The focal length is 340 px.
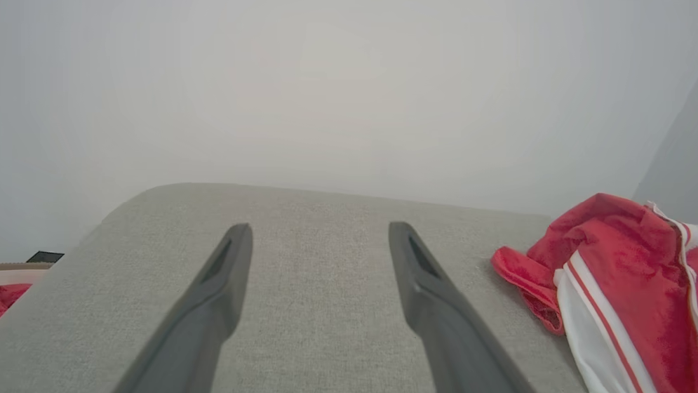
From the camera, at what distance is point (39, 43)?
1.845 ft

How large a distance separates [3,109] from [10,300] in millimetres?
373

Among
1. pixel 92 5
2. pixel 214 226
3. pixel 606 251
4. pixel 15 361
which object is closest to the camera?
pixel 15 361

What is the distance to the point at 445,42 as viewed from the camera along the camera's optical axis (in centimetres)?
61.2

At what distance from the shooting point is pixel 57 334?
0.262 meters

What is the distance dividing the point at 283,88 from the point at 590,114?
23.38 inches

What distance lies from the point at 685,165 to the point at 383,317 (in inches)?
33.05

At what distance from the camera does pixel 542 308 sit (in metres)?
0.327

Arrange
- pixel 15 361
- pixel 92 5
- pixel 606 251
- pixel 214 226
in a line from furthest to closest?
pixel 92 5 > pixel 214 226 > pixel 606 251 > pixel 15 361

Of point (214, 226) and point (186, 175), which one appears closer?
point (214, 226)

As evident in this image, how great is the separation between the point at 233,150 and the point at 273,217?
30.5 centimetres

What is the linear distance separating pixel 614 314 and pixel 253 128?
596mm

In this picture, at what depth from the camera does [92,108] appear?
2.048ft

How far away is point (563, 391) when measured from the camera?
271mm

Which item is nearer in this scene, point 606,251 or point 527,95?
point 606,251

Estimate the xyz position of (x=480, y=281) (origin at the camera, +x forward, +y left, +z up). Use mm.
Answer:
(367, -137, -90)

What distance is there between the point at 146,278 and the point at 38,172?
60.0 cm

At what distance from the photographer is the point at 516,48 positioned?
0.624 metres

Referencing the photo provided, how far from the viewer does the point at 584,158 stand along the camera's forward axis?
2.408ft

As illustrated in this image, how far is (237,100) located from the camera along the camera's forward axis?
63.6 centimetres

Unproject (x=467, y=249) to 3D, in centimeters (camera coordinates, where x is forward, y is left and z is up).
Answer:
(42.2, -14.2, -6.4)

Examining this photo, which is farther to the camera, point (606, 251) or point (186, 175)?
point (186, 175)

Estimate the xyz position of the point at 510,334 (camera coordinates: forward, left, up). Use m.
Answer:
(0.311, -0.143, -0.123)
